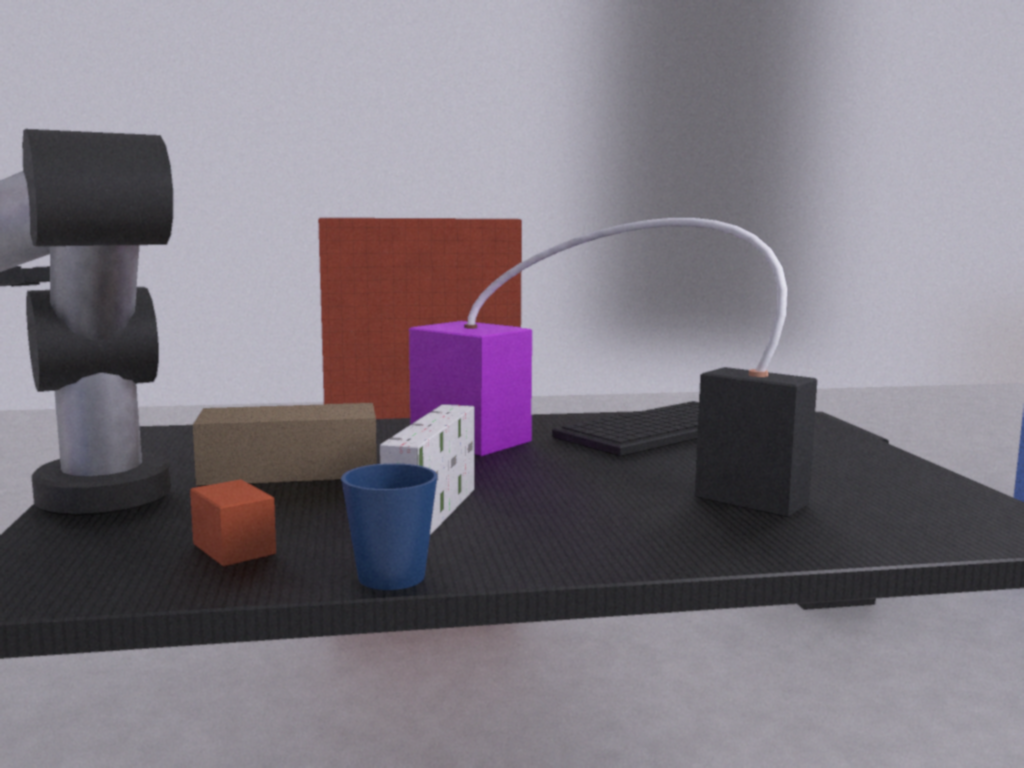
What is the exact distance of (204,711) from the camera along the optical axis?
2.084 metres

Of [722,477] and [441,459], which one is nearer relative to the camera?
[441,459]

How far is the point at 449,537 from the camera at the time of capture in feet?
2.920

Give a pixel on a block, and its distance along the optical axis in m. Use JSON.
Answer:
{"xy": [233, 522], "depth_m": 0.811}

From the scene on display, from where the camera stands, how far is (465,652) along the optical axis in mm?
2372

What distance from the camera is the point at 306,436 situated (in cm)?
106.1

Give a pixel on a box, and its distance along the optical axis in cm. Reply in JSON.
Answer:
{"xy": [283, 442], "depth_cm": 105.7}

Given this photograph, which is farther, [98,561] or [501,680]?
[501,680]

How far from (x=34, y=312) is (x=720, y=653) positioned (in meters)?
1.932

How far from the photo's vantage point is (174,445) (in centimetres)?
122.7

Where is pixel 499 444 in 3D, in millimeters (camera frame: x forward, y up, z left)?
(1206, -79, 16)

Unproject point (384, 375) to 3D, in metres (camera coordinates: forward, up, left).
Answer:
(2.362, 0.022, 0.324)

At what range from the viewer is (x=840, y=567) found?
82.2 cm

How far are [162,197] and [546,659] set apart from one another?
1.774 m

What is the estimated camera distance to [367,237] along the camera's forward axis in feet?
7.520

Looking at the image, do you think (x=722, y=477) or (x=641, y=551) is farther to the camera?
(x=722, y=477)

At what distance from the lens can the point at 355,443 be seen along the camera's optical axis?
3.521ft

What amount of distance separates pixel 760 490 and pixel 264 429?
1.799 ft

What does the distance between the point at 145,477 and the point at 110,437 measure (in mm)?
54
